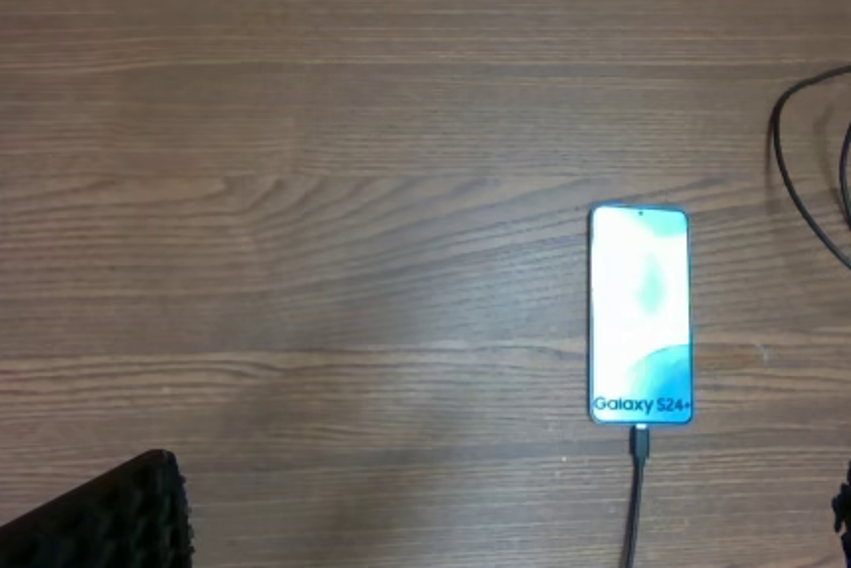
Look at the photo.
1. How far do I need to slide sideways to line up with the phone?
Right: 105 millimeters
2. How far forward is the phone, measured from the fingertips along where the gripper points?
329 millimeters
